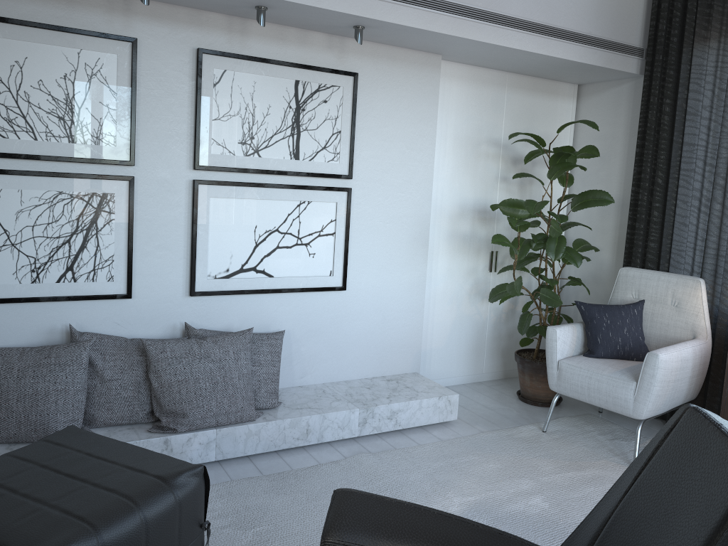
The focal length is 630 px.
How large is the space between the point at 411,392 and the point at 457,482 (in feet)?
2.20

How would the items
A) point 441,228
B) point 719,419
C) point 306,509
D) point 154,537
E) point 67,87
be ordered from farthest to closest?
point 441,228 > point 67,87 > point 306,509 > point 154,537 > point 719,419

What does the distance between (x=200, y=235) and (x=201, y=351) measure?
0.52 m

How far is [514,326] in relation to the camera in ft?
13.1

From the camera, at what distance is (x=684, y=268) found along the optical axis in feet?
10.7

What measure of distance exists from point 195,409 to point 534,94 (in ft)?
8.79

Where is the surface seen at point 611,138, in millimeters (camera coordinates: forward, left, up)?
(3812, -1495, 662)

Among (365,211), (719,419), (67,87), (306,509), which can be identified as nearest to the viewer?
(719,419)

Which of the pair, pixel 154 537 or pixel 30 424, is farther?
pixel 30 424

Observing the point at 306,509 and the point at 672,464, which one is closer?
the point at 672,464

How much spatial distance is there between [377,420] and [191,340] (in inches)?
37.1

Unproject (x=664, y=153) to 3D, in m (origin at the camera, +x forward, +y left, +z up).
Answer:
(3.36, -1.60, 0.50)

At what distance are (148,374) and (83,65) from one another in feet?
4.18

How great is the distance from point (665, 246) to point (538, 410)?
112 cm

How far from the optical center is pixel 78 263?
2584 mm

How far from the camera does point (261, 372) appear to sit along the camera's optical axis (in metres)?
2.83

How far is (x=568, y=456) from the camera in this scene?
2880 millimetres

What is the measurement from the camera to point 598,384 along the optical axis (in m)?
2.91

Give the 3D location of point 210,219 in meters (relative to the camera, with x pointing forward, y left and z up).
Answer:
(2.83, 0.69, 0.13)

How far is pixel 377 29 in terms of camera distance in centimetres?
288

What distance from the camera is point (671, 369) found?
277cm

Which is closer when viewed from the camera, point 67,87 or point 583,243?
point 67,87

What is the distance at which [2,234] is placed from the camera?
8.00ft
